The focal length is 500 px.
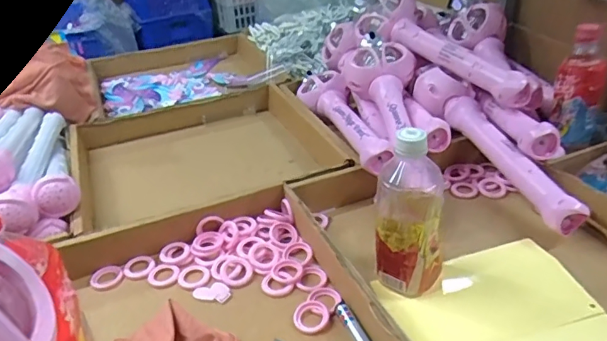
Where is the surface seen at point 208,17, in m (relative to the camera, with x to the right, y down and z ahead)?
(-0.427, -0.690, 2.231)

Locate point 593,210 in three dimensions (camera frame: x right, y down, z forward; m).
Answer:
(0.358, 0.049, 0.612)

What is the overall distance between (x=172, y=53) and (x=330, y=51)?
0.494 meters

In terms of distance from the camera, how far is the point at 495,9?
82.6cm

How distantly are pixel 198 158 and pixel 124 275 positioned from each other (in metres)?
0.271

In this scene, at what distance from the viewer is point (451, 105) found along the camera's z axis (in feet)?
2.455

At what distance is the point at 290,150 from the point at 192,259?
0.965ft

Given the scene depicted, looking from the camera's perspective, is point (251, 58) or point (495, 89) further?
point (251, 58)

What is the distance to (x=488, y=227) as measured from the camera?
631 mm

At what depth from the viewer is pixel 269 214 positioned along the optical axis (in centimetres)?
65.4

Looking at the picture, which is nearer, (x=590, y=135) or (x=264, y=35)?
(x=590, y=135)

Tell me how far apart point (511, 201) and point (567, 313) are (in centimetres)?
20.8

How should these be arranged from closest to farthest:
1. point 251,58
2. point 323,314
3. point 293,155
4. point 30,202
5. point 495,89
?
point 323,314
point 30,202
point 495,89
point 293,155
point 251,58

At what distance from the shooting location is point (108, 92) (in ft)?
3.437

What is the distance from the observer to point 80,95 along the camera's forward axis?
2.895 feet

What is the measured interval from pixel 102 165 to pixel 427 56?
0.565 m

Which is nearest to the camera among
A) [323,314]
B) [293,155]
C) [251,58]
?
[323,314]

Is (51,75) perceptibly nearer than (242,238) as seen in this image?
No

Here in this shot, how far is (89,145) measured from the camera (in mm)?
874

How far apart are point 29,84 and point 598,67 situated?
2.895 feet

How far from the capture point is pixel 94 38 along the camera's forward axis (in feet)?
4.063

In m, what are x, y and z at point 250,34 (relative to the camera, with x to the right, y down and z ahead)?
(-0.132, -0.338, 1.227)

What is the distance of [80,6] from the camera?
58.05 inches
